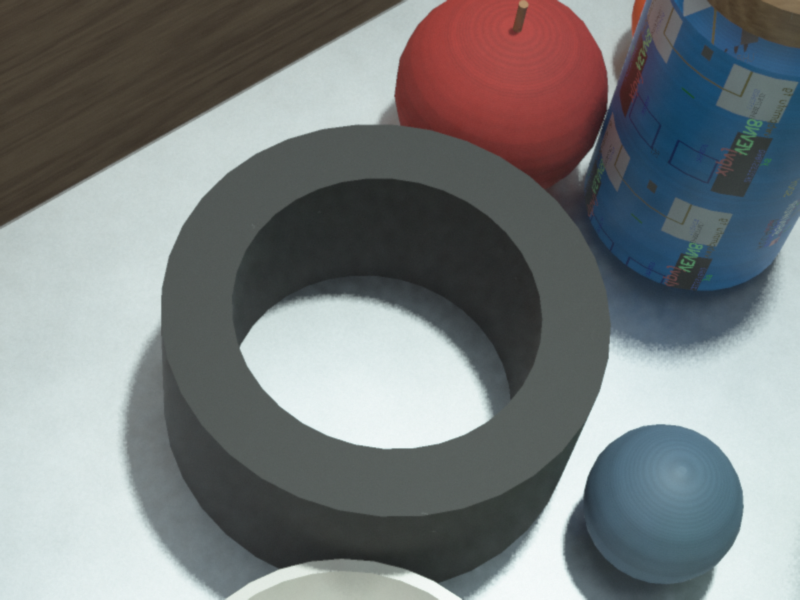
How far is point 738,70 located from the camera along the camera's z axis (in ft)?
1.286

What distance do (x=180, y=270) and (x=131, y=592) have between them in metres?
0.081

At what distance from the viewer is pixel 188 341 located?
1.310 ft

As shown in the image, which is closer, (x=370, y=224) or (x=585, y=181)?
(x=370, y=224)

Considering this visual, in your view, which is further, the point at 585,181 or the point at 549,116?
the point at 585,181

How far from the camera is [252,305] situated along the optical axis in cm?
44.7

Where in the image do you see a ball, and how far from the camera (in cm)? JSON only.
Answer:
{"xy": [663, 503], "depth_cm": 40.2}

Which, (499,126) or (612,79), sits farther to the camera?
(612,79)

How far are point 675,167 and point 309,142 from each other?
0.094m

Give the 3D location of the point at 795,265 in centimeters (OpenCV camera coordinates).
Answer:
(11.5, -1.0, 48.7)

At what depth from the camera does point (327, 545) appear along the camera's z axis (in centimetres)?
40.1

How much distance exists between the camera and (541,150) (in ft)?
1.480

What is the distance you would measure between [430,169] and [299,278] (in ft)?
0.173

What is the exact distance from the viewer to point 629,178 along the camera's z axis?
1.472 ft

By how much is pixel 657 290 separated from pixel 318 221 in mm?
104

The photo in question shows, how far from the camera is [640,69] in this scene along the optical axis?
0.424m

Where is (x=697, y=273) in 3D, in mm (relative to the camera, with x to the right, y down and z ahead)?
(82, -7, 464)

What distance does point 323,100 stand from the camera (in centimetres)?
49.9
